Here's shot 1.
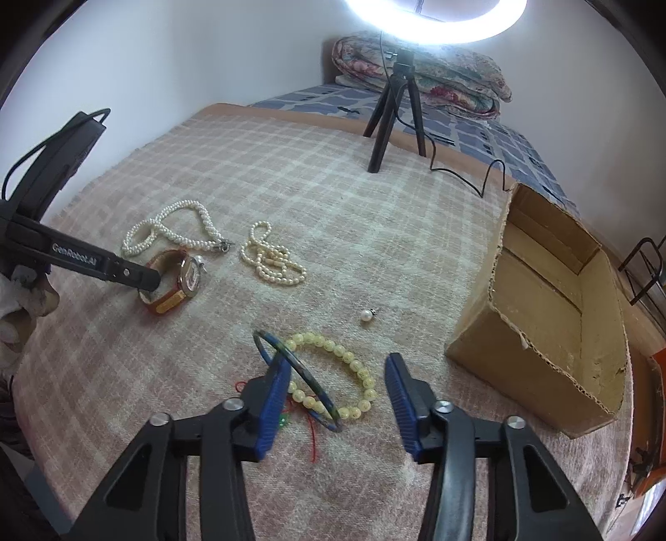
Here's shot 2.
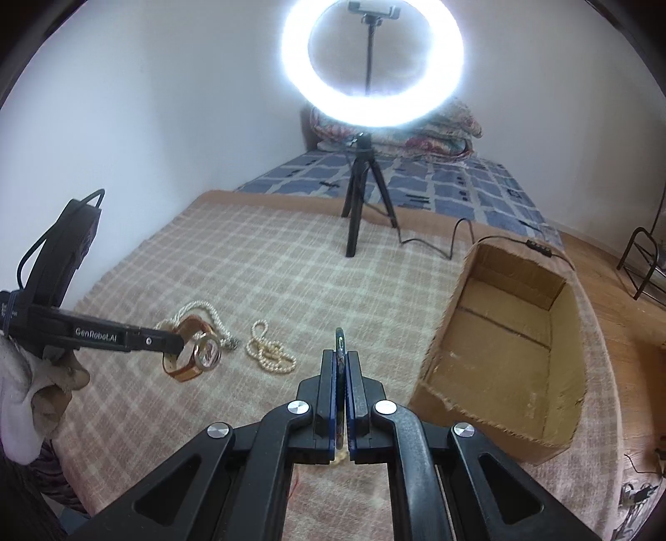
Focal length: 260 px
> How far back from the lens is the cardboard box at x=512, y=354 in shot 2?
about 0.252 m
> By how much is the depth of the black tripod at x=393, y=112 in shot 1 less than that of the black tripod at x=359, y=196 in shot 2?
0.103 m
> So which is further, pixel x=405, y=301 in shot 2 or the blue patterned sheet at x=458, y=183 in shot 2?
the blue patterned sheet at x=458, y=183 in shot 2
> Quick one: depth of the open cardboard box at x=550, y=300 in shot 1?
about 0.211 m
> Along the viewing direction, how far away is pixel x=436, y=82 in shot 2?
about 0.236 m
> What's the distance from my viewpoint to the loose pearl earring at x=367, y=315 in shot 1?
about 0.185 m
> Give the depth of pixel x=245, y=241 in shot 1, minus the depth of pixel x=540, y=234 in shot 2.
-0.287 m
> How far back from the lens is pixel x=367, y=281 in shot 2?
about 0.364 m
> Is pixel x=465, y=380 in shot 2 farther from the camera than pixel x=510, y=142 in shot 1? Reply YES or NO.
NO
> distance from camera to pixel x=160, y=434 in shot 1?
about 0.055 m
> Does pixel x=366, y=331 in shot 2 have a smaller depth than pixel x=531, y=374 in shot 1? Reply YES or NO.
NO
